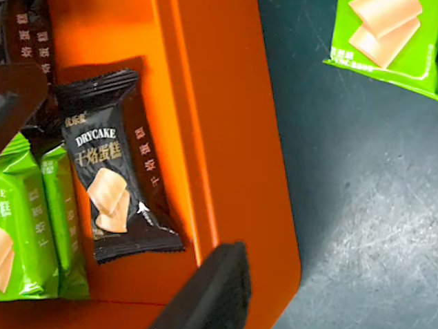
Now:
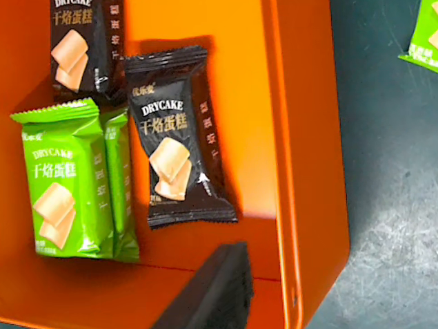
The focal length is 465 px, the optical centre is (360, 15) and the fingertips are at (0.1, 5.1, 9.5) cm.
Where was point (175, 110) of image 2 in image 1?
[108, 138]
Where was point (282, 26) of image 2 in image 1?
[184, 42]
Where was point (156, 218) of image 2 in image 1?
[101, 252]
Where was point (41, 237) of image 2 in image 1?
out of view
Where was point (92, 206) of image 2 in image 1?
[31, 245]
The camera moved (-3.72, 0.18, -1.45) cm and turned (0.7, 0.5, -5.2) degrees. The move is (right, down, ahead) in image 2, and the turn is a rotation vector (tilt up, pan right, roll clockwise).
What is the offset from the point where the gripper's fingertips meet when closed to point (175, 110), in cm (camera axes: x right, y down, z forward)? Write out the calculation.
Same point in image 1: (108, 138)
Lens distortion: small
With the camera's turn undone = (108, 138) rotated by (-0.7, -0.5, 5.2) degrees = (91, 121)
Disparity in x = 91 - 175 = -84 px
Pixels from centre = 91 - 360 = -269 px
Depth = (focal length · move right - pixels from centre · move ahead) / disparity = (465 · (-3.72) - (-269) · (-1.45)) / (-84) = (-1729.8 - 390.05) / (-84) = -2119.85 / (-84) = 25.2 cm
Right of the camera ≈ -10.0 cm
Down from the camera ≈ 4.8 cm
Offset = (right, down, depth) - fingertips = (-10.0, 4.8, 25.2) - (0.1, 5.1, 9.5) = (-10.1, -0.3, 15.7) cm
Between the fingers? no
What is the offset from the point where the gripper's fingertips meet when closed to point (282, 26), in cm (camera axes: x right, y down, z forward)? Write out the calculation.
Same point in image 1: (184, 42)
Lens distortion: small
With the camera's turn undone = (184, 42) rotated by (-0.7, -0.5, 5.2) degrees = (177, 31)
Disparity in x = 177 - 282 = -105 px
Pixels from centre = 177 - 360 = -183 px
Depth = (focal length · move right - pixels from centre · move ahead) / disparity = (465 · (-3.72) - (-183) · (-1.45)) / (-105) = (-1729.8 - 265.35) / (-105) = -1995.15 / (-105) = 19.0 cm
Right of the camera = (x - centre x) · depth / focal length = (282 - 360) · 19.0 / 465 = -3.2 cm
Down from the camera = (y - centre y) · depth / focal length = (26 - 15) · 19.0 / 465 = 0.4 cm
Offset = (right, down, depth) - fingertips = (-3.2, 0.4, 19.0) - (0.1, 5.1, 9.5) = (-3.3, -4.7, 9.5) cm
Between the fingers? no
